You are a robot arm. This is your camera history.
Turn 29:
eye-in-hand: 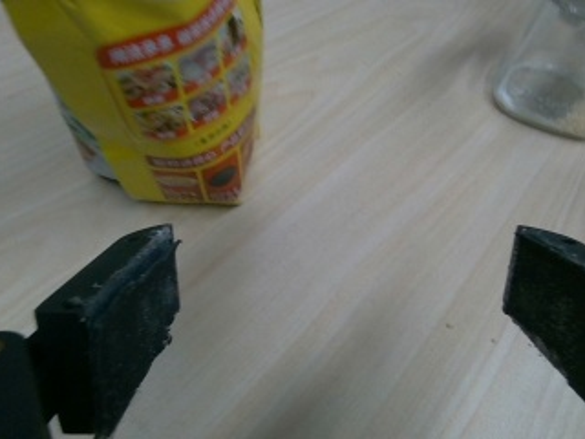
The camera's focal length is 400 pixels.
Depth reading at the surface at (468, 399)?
~14.3 centimeters
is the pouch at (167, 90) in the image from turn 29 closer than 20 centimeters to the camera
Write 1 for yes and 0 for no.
1
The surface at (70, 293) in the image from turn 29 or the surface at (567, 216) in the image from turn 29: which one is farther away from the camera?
the surface at (567, 216) in the image from turn 29
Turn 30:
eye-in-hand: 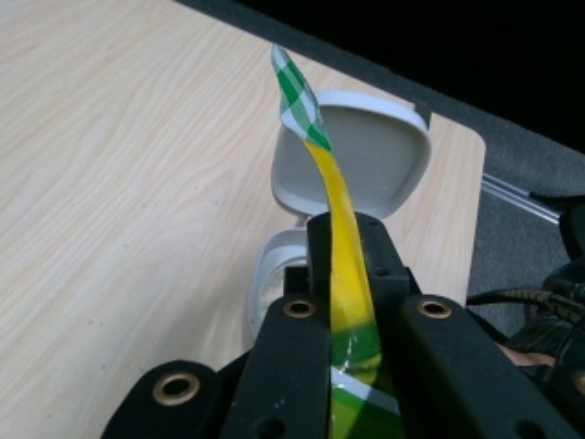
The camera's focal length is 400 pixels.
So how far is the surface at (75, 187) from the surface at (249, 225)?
~14.5 centimeters
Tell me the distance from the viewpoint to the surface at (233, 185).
~36.2 centimeters
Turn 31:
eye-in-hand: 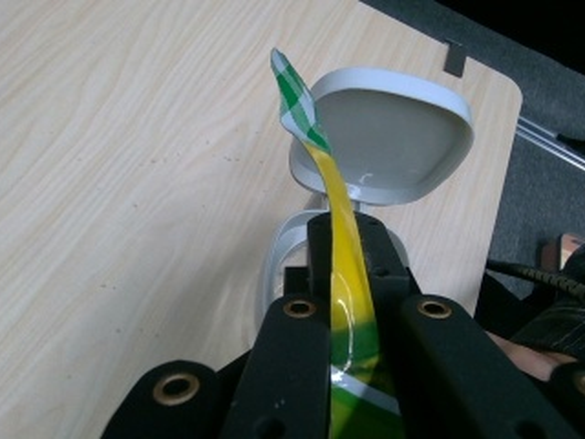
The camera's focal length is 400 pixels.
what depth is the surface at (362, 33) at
~41.7 centimeters
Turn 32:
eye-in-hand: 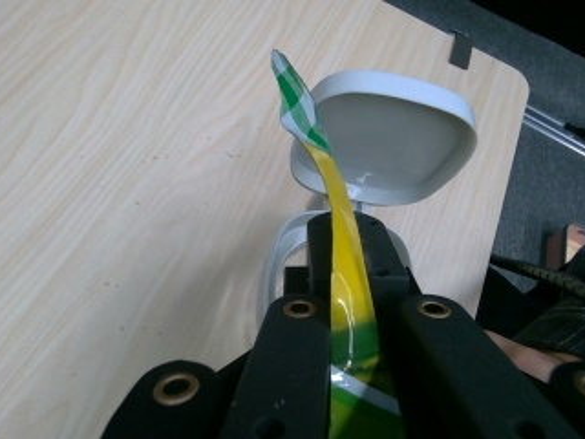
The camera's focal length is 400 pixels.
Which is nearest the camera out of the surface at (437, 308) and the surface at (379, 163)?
the surface at (437, 308)
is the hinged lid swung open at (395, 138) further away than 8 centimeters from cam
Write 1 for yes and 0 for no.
1
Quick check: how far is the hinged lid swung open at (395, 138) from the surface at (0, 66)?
~32.7 centimeters
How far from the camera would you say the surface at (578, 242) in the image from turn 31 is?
~109.5 centimeters
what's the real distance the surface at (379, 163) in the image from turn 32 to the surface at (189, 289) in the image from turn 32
~16.4 centimeters
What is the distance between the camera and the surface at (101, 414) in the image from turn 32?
~24.4 centimeters
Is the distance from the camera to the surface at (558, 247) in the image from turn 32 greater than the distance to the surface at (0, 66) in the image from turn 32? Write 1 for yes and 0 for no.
1
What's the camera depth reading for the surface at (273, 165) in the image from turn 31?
~33.4 centimeters
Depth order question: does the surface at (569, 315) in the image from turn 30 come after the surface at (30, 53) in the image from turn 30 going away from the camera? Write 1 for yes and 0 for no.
0
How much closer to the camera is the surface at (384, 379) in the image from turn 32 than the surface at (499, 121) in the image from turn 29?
16.2 centimeters
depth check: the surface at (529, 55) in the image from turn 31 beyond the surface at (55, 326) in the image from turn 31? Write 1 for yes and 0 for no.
1
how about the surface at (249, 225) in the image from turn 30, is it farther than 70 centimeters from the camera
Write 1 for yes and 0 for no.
0
